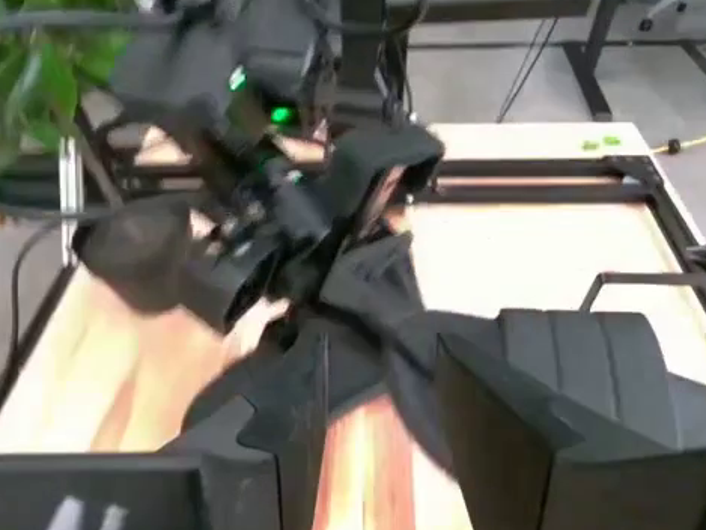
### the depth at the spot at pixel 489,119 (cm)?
225.3 cm

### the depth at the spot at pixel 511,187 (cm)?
65.5 cm

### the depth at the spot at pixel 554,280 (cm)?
56.2 cm

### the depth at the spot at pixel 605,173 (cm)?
66.7 cm

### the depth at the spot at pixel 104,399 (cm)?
47.7 cm

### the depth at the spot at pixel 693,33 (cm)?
285.3 cm

